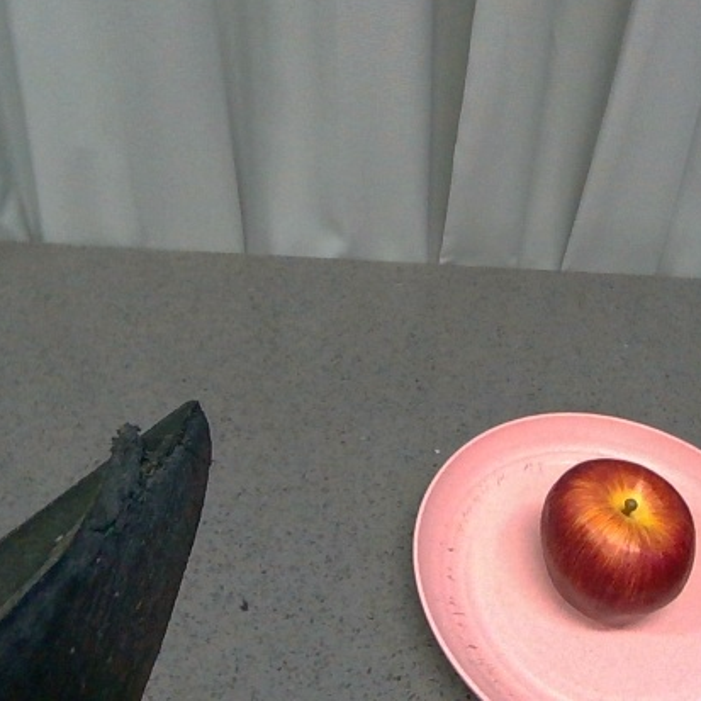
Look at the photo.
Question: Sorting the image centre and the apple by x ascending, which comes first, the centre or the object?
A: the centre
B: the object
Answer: A: the centre

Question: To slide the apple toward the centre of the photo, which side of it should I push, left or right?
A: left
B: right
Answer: B: right

